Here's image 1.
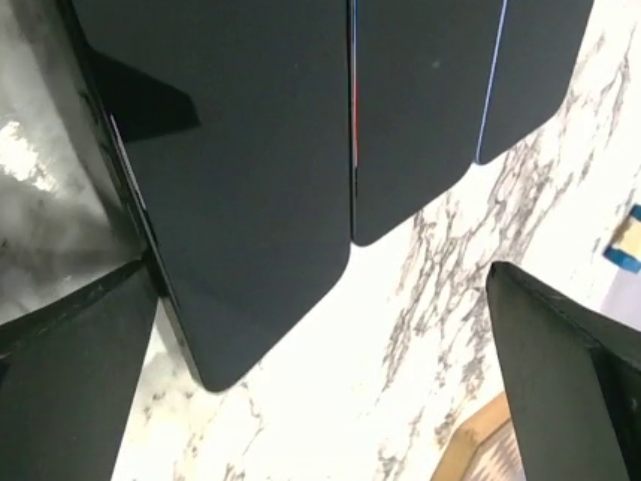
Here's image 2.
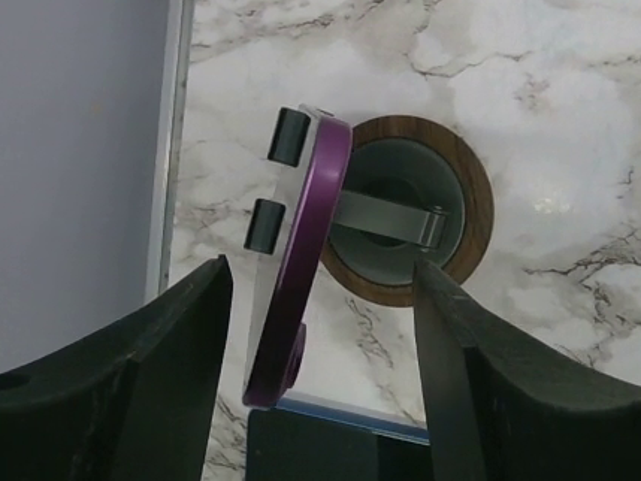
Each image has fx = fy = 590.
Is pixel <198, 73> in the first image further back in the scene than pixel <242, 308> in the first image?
no
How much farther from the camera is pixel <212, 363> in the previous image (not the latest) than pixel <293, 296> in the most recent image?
2.4 inches
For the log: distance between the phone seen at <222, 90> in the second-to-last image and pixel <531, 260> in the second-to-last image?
~12.7 inches
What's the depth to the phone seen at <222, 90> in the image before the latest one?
~5.3 inches
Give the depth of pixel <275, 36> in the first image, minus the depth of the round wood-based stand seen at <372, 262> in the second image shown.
-5.8 inches
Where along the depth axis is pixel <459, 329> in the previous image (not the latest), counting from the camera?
~14.6 inches
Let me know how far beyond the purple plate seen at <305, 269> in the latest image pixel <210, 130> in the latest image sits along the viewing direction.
~8.1 inches
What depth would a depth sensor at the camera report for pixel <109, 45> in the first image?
~4.2 inches
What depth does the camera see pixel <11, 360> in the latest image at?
~12.6 inches
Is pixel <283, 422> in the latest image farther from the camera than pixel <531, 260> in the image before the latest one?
no
